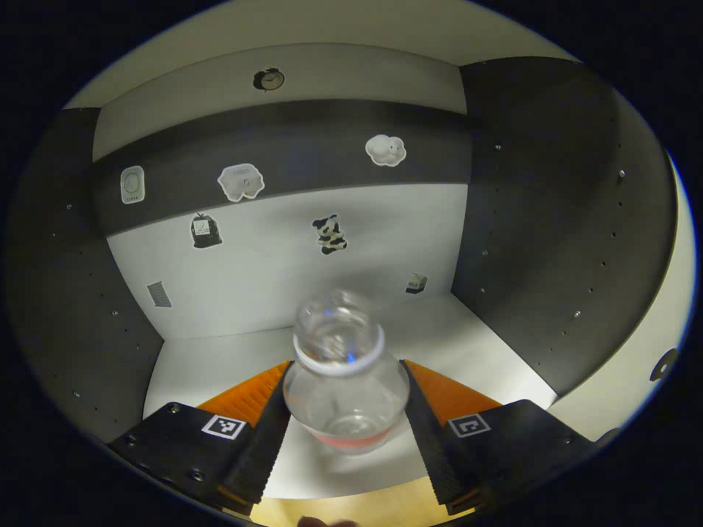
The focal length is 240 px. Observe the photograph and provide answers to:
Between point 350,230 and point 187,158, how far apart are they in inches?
8.07

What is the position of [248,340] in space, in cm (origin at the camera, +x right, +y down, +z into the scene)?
(-14.5, 12.3, 29.1)

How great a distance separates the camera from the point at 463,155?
0.26 meters

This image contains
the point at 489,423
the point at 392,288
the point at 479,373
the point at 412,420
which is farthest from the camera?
the point at 392,288

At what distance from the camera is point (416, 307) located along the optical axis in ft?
1.16

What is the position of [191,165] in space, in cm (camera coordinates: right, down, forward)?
(-16.0, -11.3, 17.6)

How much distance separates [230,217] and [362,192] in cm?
14.6

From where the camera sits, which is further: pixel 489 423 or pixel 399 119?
pixel 399 119

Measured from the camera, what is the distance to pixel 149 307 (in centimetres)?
23.0

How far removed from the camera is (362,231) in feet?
0.90

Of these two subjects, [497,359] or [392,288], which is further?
[392,288]

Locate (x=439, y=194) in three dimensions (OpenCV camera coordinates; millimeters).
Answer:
(114, -102, 277)

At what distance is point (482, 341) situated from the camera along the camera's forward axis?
26.8 centimetres

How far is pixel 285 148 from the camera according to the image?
20.1 centimetres

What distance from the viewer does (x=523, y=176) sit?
0.616 ft

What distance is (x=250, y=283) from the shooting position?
264 mm

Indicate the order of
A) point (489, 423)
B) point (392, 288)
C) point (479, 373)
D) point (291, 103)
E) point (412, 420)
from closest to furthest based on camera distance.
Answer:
point (489, 423), point (412, 420), point (291, 103), point (479, 373), point (392, 288)

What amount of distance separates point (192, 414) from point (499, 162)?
356 mm

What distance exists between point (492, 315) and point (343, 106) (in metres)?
0.35

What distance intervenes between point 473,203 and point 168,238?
388 mm

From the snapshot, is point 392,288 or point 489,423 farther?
point 392,288

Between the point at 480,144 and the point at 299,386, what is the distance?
343mm

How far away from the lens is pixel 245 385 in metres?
0.10
